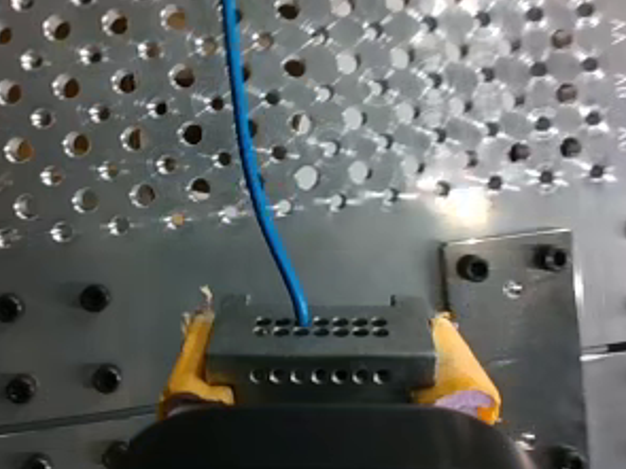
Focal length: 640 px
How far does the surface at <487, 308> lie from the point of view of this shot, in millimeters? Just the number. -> 243
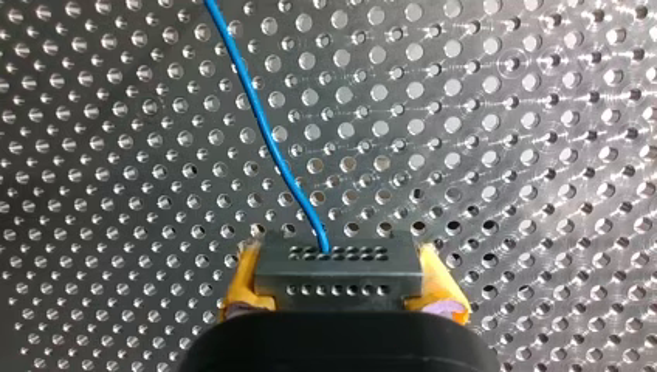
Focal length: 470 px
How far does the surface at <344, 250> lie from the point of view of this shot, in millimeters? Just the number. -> 132
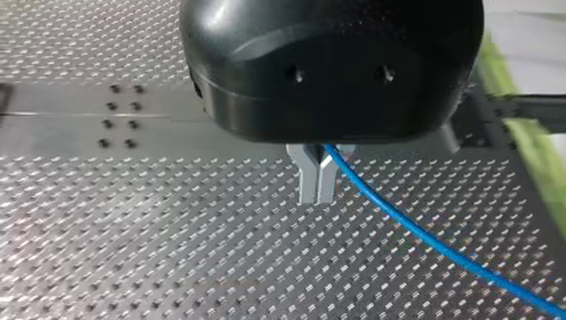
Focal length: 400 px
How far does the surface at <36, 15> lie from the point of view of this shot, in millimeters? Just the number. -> 601
